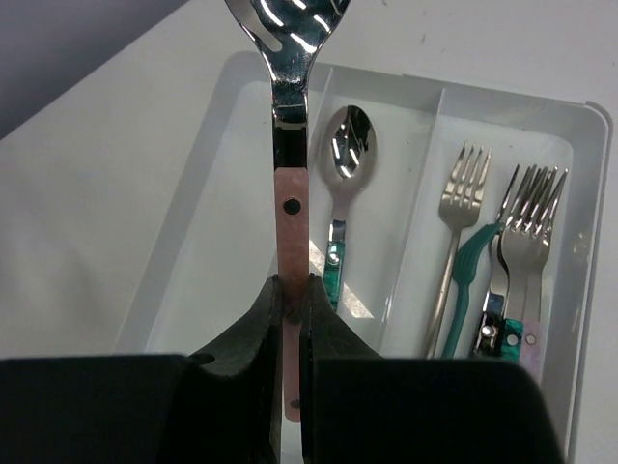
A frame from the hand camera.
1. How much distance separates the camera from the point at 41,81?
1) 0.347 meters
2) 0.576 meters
1) 0.347 meters
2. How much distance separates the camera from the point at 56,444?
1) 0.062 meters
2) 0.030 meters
2) 0.030 meters
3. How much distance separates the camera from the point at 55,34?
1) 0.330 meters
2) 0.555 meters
1) 0.330 meters
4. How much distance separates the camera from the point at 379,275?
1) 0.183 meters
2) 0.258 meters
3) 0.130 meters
2) 0.258 meters
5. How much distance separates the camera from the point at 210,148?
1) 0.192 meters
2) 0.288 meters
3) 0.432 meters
2) 0.288 meters
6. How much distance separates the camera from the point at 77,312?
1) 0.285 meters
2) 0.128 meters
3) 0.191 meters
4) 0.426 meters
1) 0.285 meters
